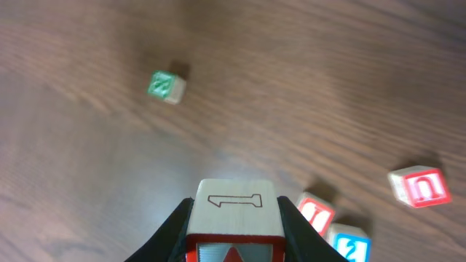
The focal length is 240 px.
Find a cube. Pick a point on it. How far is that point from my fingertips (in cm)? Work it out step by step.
Where the fingertips would meet: pixel (230, 216), depth ≈ 9.5 cm
Cube: pixel (167, 86), depth ≈ 27.9 cm
Ahead = object depth − fingertip depth = 27.9 − 9.5 = 18.4 cm
Right of the fingertips ≈ -7.4 cm
Down from the fingertips ≈ -8.6 cm
Straight-line distance = √(ahead² + right² + down²) = √(18.4² + (-7.4)² + (-8.6)²) = 21.6 cm
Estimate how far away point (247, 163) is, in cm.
28.0
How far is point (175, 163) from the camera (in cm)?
30.3
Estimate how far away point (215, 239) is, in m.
0.071
